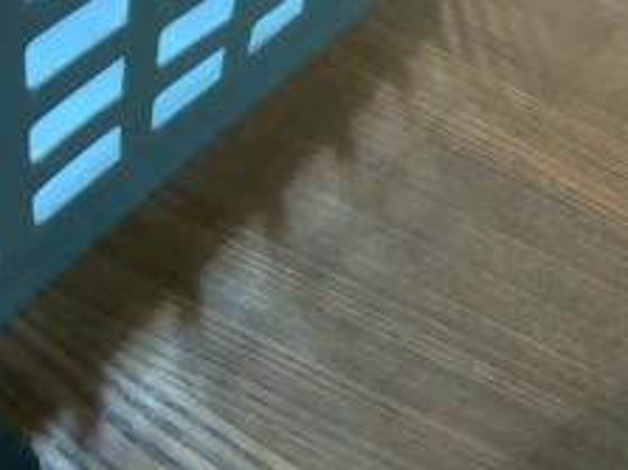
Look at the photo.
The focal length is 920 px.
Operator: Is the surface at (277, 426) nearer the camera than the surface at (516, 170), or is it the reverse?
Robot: Going with the surface at (277, 426).
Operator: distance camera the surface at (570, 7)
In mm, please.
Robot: That's 359 mm.
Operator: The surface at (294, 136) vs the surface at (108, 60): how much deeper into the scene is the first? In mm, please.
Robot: 108 mm more distance.
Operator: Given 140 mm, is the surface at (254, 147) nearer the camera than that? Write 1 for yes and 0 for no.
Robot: 0
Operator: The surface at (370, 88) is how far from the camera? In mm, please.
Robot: Around 319 mm.
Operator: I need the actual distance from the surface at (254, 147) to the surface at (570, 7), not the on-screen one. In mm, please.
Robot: Just about 151 mm.
